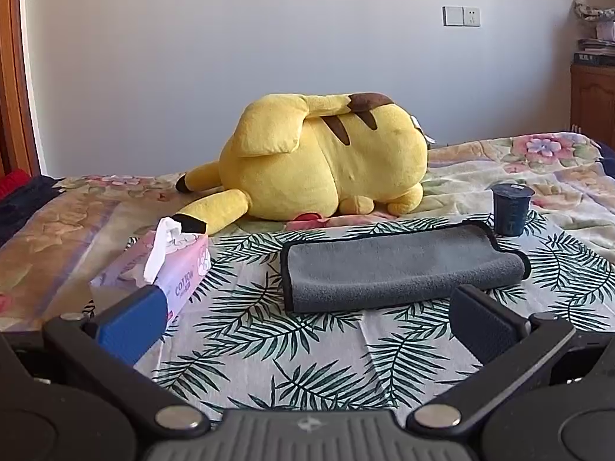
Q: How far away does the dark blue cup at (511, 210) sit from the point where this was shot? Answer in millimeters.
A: About 567 mm from the camera.
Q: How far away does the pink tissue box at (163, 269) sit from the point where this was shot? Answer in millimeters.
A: About 429 mm from the camera.
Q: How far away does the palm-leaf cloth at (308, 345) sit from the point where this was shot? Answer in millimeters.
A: About 385 mm from the camera.
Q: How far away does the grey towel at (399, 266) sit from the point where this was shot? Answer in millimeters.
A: About 508 mm from the camera.
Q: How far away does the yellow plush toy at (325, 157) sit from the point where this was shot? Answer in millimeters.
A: About 735 mm from the camera.
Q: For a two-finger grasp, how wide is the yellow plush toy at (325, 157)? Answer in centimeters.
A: Roughly 20.3 cm.
